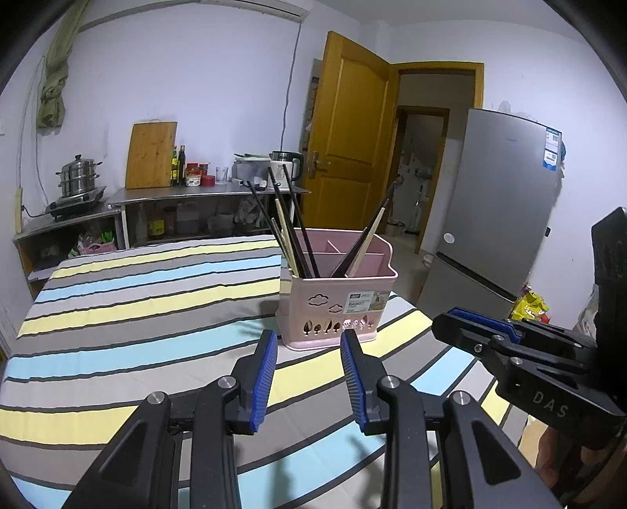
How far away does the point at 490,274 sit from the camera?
86.3 cm

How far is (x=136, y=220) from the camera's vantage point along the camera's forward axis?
3.835 ft

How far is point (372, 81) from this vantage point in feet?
4.543

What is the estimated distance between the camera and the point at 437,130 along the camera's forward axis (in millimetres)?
2583

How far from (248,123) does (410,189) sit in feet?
9.960

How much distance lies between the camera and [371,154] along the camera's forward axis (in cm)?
175.2

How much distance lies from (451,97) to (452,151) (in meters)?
0.755

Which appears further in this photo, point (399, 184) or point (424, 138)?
point (399, 184)

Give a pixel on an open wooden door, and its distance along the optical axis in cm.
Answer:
(345, 134), 152.2 cm

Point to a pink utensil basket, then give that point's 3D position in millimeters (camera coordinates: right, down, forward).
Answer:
(336, 304), at (33, 40, 303)

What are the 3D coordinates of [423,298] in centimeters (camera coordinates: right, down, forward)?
(61.8, 13.9, 121.2)

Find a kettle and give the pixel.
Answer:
(289, 163)

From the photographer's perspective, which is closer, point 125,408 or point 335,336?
point 125,408

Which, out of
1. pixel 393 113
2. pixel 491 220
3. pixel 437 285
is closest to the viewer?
pixel 491 220

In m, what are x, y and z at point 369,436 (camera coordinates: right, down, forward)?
(0.063, 0.173, 0.208)

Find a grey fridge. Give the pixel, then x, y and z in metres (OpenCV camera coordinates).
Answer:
[501,204], at (0.820, -0.299, 0.764)

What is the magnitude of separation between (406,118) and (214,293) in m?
3.708

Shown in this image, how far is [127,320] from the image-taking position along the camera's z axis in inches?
11.58

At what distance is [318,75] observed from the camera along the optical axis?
4.886 feet

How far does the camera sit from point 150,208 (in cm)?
122.3

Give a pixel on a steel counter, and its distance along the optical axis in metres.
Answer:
(203,193), 1.118 metres

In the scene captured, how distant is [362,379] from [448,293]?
1.200 meters

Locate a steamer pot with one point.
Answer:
[78,180]
